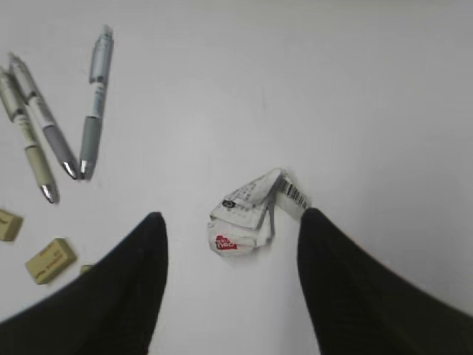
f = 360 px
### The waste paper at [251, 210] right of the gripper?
Yes.

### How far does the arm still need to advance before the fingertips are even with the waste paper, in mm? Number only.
128

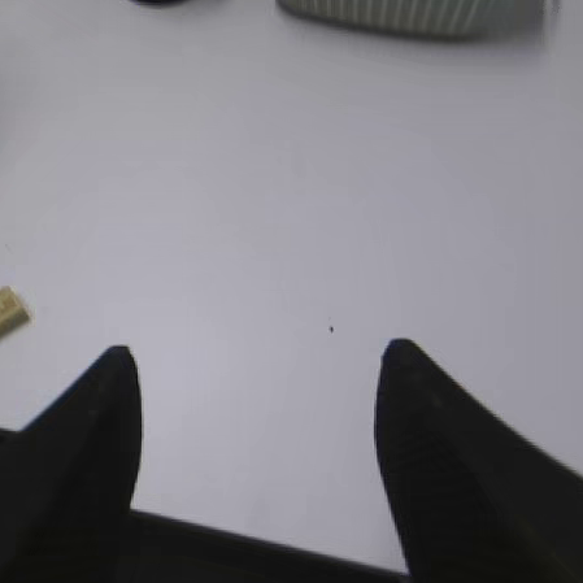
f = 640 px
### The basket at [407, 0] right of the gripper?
Yes.

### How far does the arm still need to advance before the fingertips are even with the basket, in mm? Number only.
372

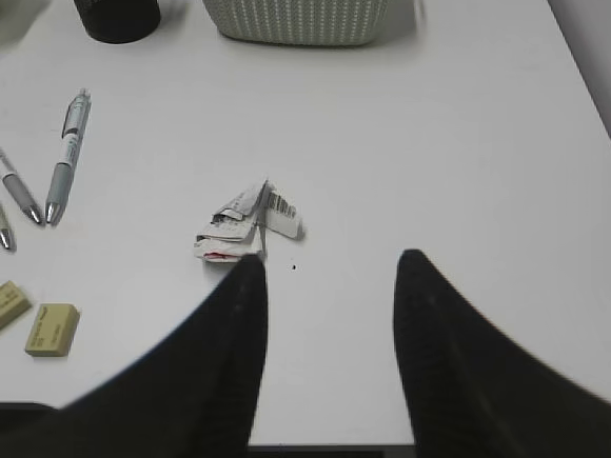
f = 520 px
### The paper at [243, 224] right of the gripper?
No.

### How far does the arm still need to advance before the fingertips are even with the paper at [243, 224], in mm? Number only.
223

